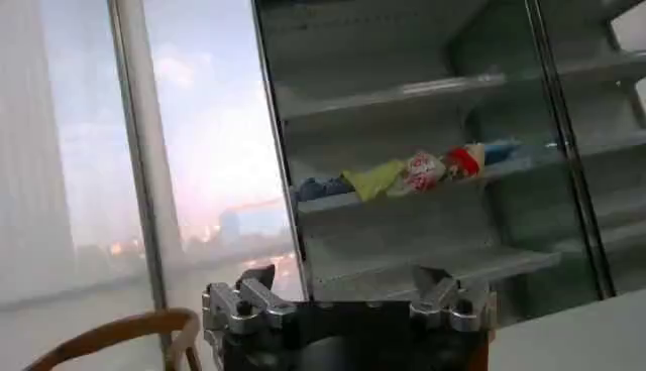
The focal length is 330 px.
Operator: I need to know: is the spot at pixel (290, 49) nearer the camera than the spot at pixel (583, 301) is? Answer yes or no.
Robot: No
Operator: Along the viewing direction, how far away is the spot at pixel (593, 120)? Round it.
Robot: 1.7 m
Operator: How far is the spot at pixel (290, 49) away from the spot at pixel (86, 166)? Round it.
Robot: 1.1 m
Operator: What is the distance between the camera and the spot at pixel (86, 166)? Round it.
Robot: 1.6 m
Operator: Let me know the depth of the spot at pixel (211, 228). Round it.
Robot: 1.6 m
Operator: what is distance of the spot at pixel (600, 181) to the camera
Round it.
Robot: 1.6 m
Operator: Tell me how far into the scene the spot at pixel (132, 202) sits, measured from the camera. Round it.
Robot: 1.6 m
